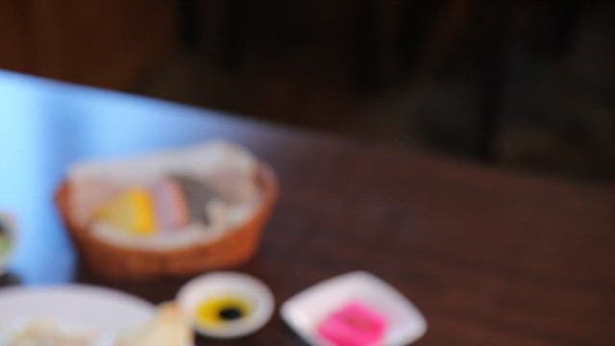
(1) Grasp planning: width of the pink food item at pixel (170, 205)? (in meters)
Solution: 0.03
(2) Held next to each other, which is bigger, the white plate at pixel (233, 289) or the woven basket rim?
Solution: woven basket rim
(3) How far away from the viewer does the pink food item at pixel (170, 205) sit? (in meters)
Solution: 1.62
